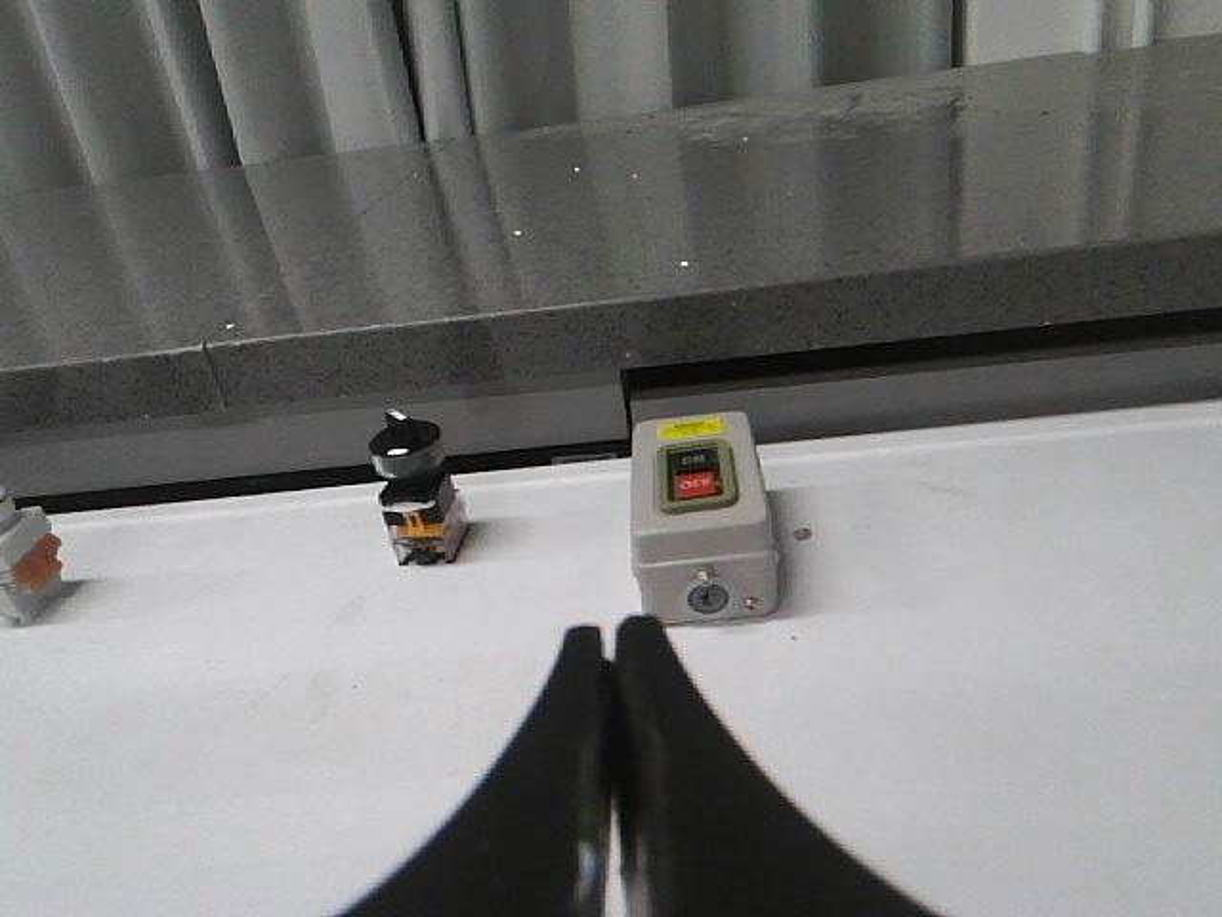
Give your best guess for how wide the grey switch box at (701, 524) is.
About 5.5cm.
